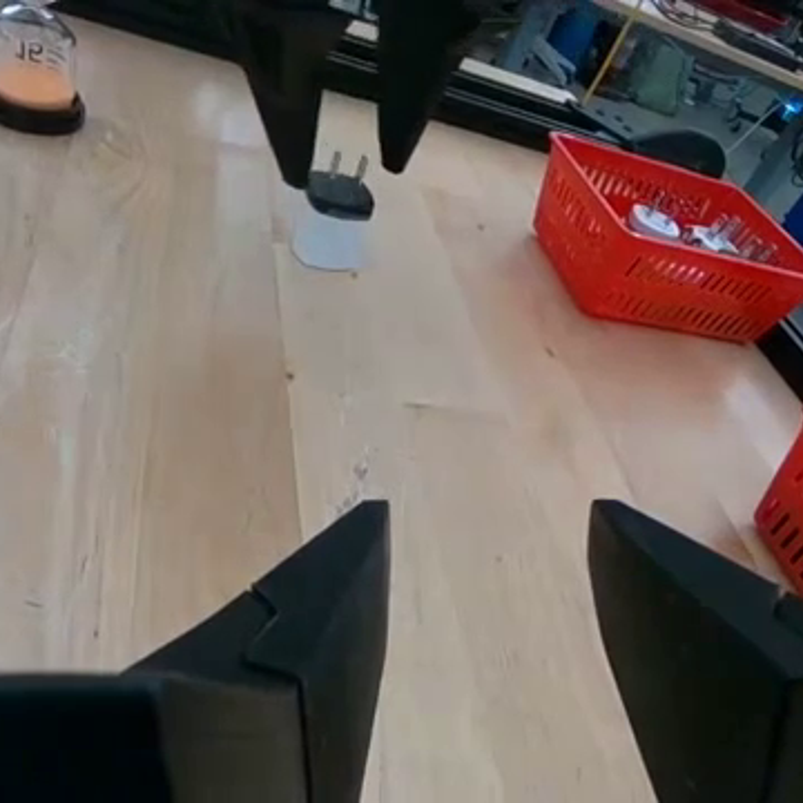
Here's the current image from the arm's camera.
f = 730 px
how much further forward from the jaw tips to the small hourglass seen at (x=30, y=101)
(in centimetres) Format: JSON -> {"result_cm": 26.2}
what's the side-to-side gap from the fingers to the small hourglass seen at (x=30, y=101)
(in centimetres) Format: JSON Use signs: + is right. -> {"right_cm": -19.1}
